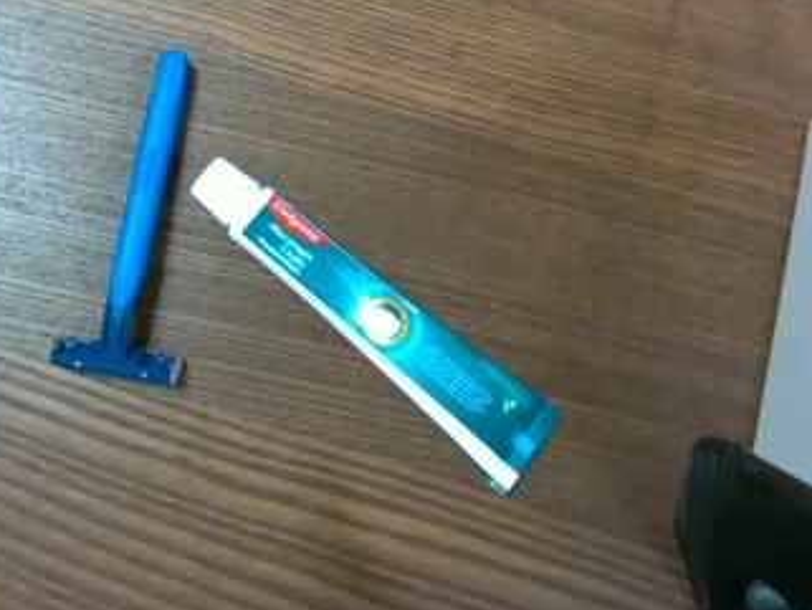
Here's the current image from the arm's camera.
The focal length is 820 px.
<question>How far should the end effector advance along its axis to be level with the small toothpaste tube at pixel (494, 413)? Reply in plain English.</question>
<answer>Measured along the approach axis, the fingertips are short of the small toothpaste tube at pixel (494, 413) by 13.9 cm.</answer>
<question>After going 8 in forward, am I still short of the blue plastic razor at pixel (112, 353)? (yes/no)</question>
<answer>no</answer>
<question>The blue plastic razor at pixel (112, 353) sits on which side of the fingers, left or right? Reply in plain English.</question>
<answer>Relative to the end effector, the blue plastic razor at pixel (112, 353) falls on the left.</answer>
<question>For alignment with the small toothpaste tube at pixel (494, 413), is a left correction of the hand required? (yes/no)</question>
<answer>no</answer>
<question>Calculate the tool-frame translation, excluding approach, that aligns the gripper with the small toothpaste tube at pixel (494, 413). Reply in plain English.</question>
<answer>To line the gripper up with the small toothpaste tube at pixel (494, 413) in its own frame, it should move 6.8 cm right and 11.3 cm down.</answer>
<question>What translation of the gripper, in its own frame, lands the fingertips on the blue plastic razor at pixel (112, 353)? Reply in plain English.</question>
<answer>The hand-frame displacement from the fingertips to the blue plastic razor at pixel (112, 353) is 5.7 cm left, 9.3 cm down and 14.5 cm forward.</answer>
